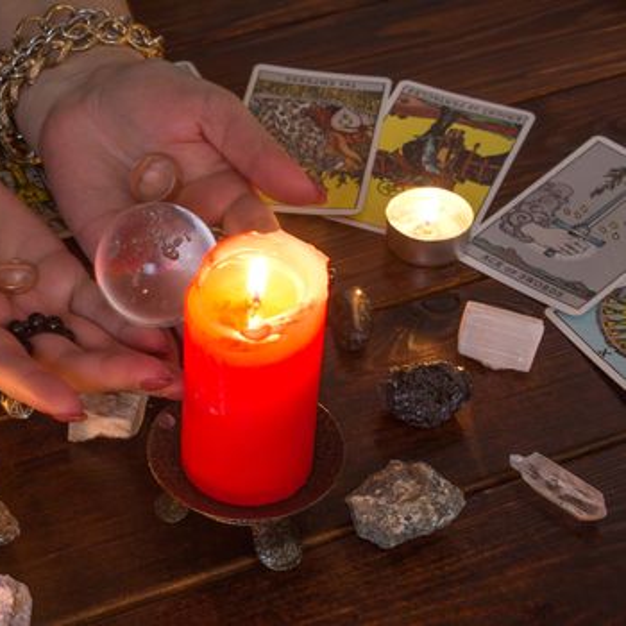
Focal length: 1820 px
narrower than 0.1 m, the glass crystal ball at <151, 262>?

Yes.

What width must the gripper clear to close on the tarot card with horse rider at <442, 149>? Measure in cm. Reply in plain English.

To grasp the tarot card with horse rider at <442, 149>, the gripper must open about 7.2 cm.

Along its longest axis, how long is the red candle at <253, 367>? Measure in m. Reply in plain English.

The longest side of the red candle at <253, 367> is approximately 0.094 m.

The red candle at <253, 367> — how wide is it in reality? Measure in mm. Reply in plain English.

To grasp the red candle at <253, 367>, the gripper must open about 47 mm.

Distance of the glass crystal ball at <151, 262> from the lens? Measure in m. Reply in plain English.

From the viewpoint of this photo, the glass crystal ball at <151, 262> is 0.716 m away.

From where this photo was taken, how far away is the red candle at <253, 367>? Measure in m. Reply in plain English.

From the lens, the red candle at <253, 367> is about 0.627 m away.

